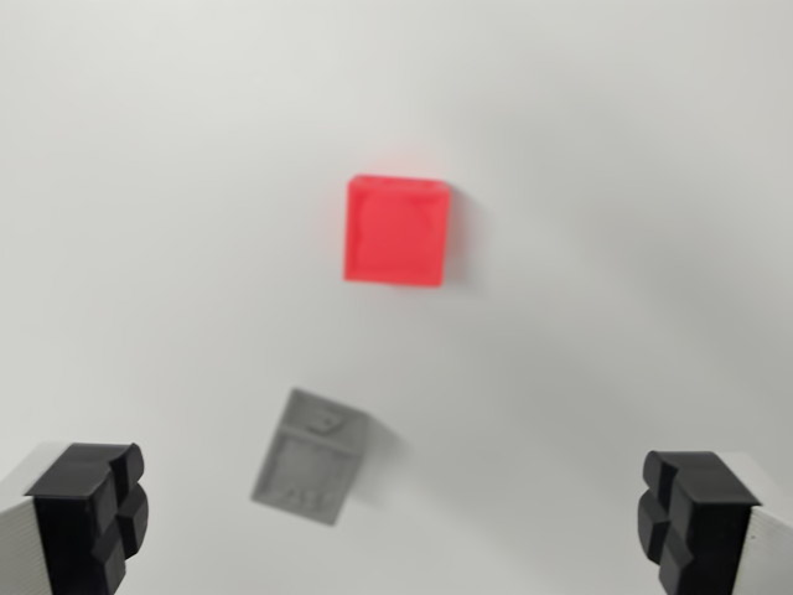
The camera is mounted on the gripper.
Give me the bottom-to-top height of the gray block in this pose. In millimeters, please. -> Its top is 53 mm up.
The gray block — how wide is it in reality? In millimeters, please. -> That'd be about 52 mm.
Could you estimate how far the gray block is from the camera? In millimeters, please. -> I'd estimate 373 mm.
